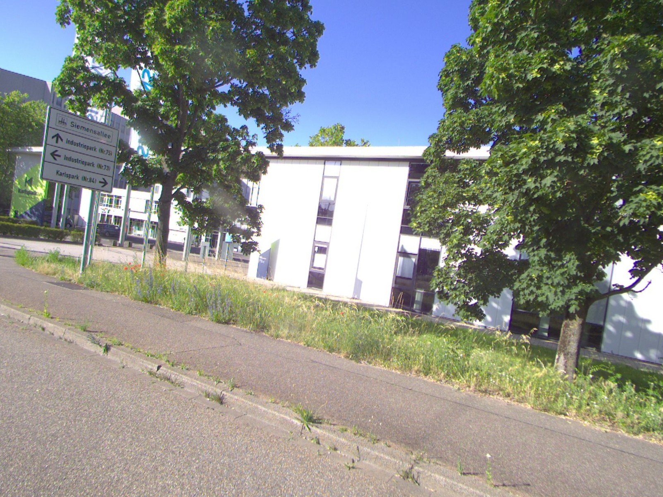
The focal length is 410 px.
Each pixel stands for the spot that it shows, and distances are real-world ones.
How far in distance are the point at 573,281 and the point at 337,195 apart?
1744 centimetres

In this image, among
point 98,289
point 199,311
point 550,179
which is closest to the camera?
point 550,179

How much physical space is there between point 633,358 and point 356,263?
42.9ft

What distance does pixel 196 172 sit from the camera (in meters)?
14.6

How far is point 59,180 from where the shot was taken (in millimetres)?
10473

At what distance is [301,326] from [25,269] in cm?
966

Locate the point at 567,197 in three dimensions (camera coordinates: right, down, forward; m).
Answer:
(3.39, -0.70, 6.00)

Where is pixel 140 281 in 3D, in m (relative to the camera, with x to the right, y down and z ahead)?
(-4.33, 0.71, 9.12)

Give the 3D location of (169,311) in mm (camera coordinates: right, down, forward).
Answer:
(-3305, 1241, 8205)

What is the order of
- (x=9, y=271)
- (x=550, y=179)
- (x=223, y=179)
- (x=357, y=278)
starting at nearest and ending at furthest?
(x=550, y=179) < (x=9, y=271) < (x=223, y=179) < (x=357, y=278)

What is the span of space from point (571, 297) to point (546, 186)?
3314mm

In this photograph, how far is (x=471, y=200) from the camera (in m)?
9.65

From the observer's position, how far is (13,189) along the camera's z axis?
45.2 metres

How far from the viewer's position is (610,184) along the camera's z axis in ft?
19.6

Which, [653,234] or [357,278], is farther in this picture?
[357,278]

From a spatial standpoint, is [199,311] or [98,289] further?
[98,289]

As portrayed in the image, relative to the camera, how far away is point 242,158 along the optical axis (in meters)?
12.6

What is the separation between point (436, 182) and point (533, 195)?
4.94 meters

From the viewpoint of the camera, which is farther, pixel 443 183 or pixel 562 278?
pixel 443 183

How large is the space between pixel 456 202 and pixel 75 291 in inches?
349

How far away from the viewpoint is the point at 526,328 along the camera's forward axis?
71.0ft

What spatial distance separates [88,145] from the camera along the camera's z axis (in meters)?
11.0

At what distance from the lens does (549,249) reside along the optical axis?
21.2 ft
